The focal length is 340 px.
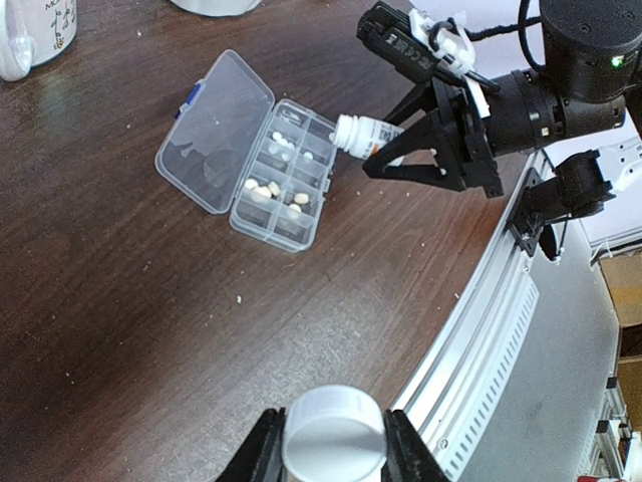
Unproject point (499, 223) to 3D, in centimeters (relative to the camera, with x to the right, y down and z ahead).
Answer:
(23.3, -3.9, 42.7)

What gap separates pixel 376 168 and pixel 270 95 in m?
0.115

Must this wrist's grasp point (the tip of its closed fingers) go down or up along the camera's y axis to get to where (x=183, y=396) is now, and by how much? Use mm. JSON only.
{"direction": "down", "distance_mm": 43}

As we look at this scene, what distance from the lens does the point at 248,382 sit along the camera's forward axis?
21.9 cm

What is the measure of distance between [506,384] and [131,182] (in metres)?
0.436

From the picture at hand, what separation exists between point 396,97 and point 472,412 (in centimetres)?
37.8

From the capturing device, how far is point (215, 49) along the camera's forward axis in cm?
27.8

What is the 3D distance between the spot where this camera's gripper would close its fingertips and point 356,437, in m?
0.018

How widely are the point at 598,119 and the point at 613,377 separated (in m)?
0.698

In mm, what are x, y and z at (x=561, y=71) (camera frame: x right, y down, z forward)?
(127, -98, 138)

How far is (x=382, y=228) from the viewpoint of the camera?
0.316m

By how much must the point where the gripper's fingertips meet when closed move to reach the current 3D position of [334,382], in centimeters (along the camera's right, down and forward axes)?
(0.2, 4.9, 15.8)

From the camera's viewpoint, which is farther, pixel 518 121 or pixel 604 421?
pixel 604 421

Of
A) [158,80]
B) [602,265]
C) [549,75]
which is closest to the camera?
[549,75]

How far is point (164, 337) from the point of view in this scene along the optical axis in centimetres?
20.0

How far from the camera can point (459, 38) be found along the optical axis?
15.9 cm

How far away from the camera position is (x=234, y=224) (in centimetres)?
23.7

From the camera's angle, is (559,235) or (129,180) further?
(559,235)

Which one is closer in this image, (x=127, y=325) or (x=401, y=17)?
(x=401, y=17)

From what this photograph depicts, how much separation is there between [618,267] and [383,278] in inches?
27.35

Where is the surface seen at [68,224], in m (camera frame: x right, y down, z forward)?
(-0.179, -0.018, 0.184)

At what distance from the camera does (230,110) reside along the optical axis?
0.234 m

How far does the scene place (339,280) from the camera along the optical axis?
0.911ft

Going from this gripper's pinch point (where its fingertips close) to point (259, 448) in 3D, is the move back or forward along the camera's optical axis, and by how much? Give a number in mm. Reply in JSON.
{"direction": "back", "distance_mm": 23}

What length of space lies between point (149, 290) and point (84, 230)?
6.4 centimetres

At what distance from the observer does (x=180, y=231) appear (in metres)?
0.224

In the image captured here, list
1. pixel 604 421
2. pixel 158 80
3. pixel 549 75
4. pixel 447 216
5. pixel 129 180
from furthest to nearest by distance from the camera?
pixel 604 421 → pixel 447 216 → pixel 158 80 → pixel 129 180 → pixel 549 75
